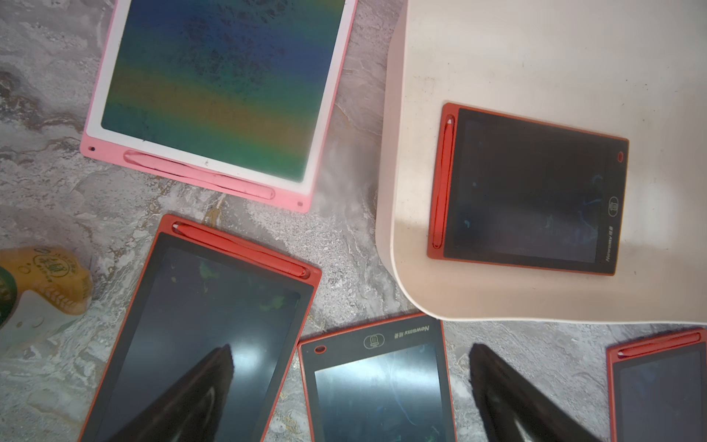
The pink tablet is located 22.9 cm from the end effector's fingertips.
